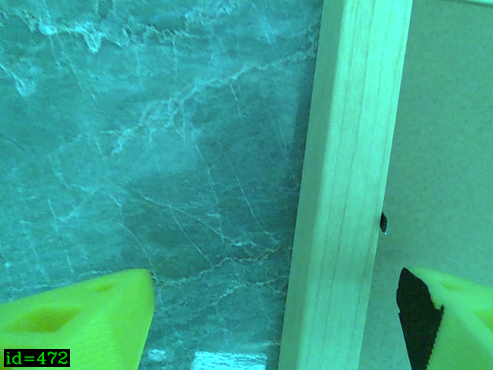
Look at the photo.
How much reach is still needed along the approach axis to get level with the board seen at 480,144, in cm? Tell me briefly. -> Roughly 4.3 cm ahead of the tips.
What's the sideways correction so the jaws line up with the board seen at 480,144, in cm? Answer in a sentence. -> That's 7.1 cm to the right.
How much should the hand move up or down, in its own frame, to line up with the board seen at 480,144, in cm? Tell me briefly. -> About 2.2 cm up.
